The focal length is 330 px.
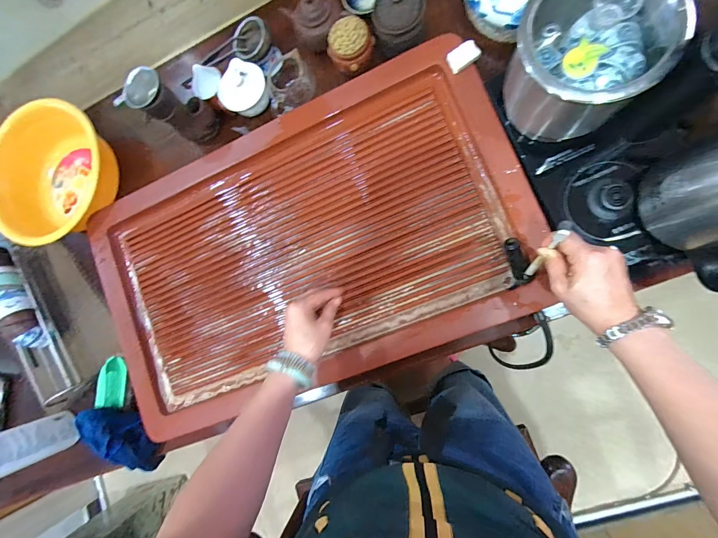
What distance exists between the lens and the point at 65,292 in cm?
75.8

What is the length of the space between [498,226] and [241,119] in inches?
21.30

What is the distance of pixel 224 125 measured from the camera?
2.170 feet

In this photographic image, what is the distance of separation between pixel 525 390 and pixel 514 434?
716mm

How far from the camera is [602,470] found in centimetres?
113.2

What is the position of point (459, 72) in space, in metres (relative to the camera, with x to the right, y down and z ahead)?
(0.162, -0.315, 0.523)

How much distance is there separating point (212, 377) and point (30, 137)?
62.0cm

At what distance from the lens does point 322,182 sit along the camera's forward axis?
574mm

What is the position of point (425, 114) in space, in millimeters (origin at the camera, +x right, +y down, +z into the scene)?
(112, -260, 547)

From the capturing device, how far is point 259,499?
359 millimetres

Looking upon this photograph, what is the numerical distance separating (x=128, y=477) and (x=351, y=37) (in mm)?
1935

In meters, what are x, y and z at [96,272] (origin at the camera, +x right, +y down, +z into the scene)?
(-0.534, 0.008, 0.662)

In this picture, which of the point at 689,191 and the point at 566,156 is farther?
the point at 566,156

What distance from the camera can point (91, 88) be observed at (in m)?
1.233

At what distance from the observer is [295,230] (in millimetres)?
573

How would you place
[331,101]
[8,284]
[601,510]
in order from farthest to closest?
[601,510] > [8,284] > [331,101]

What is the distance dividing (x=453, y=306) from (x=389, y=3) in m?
0.504

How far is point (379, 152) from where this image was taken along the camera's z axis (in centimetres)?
56.3

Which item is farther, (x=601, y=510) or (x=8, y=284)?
(x=601, y=510)

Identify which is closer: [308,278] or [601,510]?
[308,278]

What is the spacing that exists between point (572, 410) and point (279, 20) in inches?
56.58

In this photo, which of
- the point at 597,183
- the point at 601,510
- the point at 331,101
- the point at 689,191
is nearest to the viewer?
the point at 689,191

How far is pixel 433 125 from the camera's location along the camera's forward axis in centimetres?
54.6
